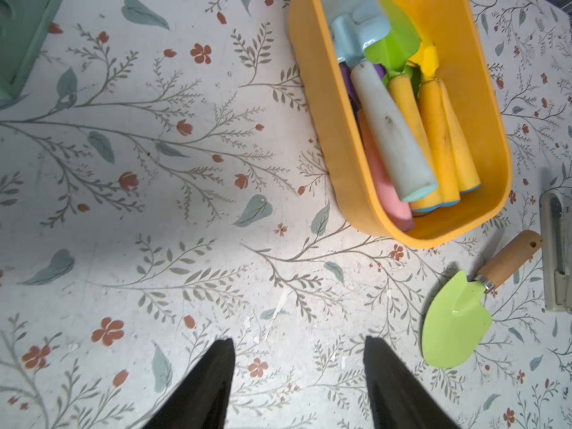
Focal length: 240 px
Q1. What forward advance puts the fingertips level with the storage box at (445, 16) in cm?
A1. 21.9 cm

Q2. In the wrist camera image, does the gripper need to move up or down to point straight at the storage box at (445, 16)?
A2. Up

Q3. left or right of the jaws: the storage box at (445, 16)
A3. Right

